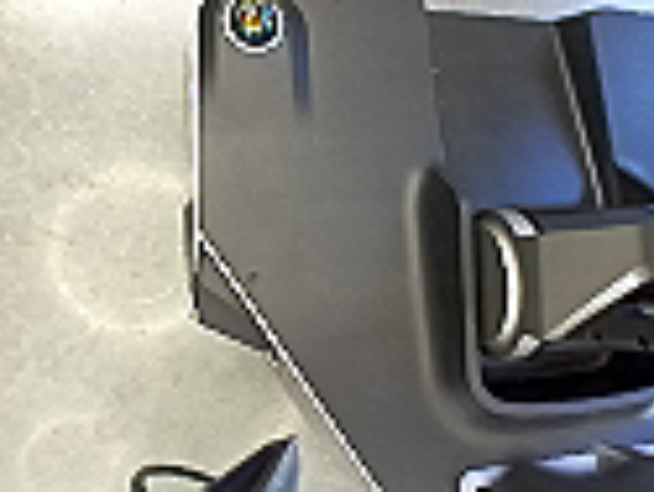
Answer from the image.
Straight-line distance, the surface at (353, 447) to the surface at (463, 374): 110 millimeters.
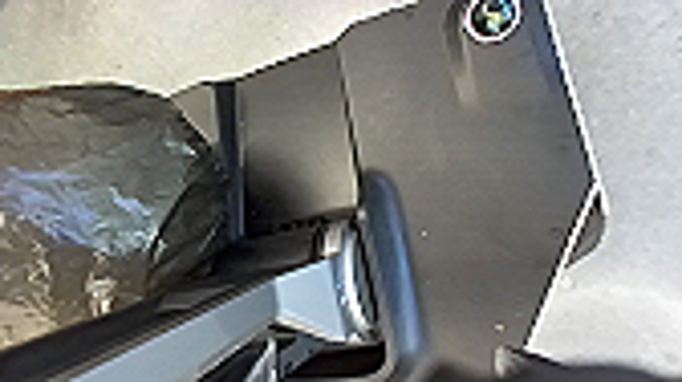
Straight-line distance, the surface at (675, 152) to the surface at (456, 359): 491 millimeters.
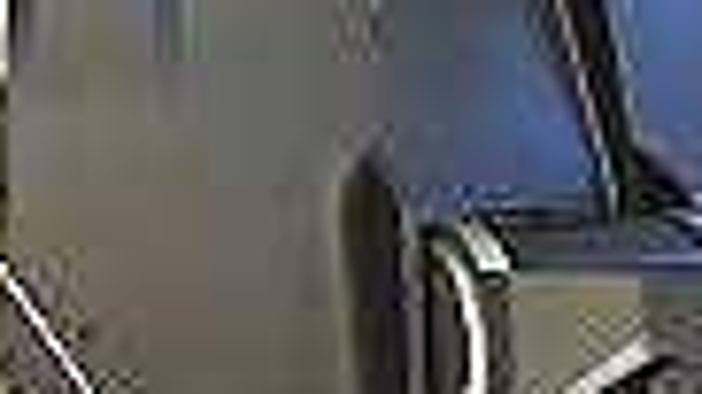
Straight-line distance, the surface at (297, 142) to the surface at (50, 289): 163 millimeters.
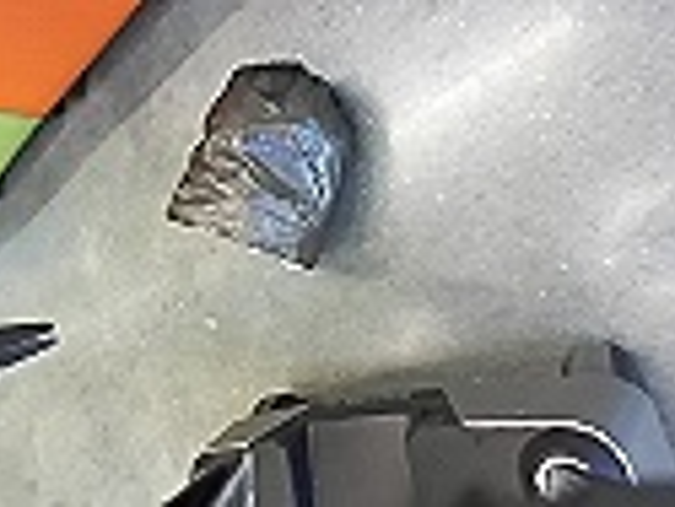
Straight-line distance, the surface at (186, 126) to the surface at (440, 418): 896 millimeters.
